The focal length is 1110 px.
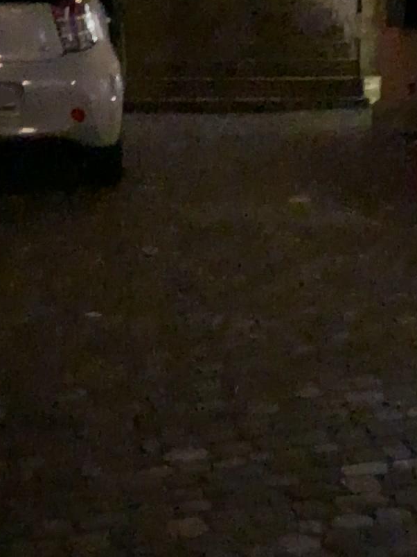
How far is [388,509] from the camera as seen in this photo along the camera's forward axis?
262 cm

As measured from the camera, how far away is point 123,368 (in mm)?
3561

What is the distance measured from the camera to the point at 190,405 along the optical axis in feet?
10.7

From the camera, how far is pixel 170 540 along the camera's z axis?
8.31 ft

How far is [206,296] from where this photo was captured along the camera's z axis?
4237mm

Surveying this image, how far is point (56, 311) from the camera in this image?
13.6 ft

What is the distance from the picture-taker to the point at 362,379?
3.40 metres

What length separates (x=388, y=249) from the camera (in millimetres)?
4776
